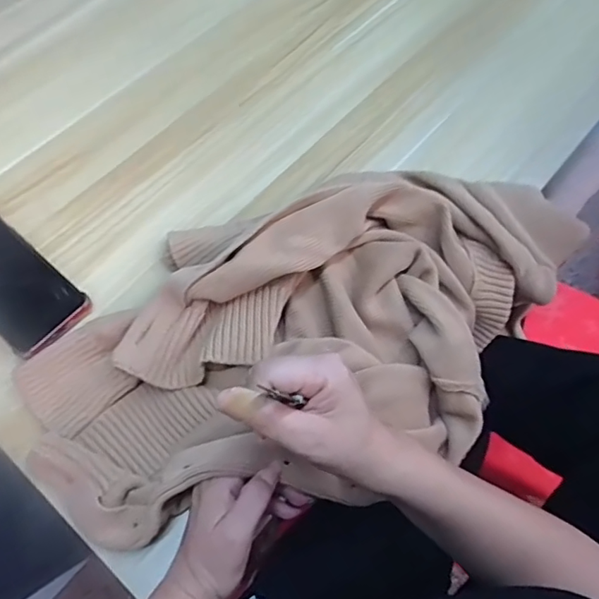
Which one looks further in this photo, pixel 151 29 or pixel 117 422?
pixel 151 29

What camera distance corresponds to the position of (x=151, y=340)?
45.4 cm

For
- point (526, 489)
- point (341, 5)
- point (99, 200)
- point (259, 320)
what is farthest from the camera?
point (341, 5)

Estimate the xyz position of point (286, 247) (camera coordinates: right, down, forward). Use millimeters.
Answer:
(-11, -45, 456)

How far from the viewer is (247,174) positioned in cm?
60.3

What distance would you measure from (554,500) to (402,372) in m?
0.220

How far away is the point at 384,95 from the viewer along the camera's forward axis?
0.646 meters

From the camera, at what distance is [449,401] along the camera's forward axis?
0.475 metres

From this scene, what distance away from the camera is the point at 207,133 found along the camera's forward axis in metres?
0.611

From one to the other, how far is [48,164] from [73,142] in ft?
0.127

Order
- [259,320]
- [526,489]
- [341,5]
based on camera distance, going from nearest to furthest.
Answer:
1. [259,320]
2. [526,489]
3. [341,5]

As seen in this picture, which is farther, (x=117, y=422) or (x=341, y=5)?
(x=341, y=5)

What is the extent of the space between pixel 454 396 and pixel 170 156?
1.293 ft

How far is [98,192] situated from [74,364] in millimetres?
209

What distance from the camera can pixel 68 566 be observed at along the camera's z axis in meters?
0.563

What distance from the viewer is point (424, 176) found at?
53.9 centimetres

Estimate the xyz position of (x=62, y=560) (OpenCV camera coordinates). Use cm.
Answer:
(-24.8, 27.3, 56.1)

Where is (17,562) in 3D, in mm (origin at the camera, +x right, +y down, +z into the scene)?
(-294, 274, 558)

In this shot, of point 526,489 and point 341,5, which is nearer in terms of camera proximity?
point 526,489

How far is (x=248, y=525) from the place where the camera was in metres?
0.367

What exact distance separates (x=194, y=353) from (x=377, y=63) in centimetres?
44.1

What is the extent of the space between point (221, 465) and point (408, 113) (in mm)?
451

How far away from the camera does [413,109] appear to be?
0.627 metres
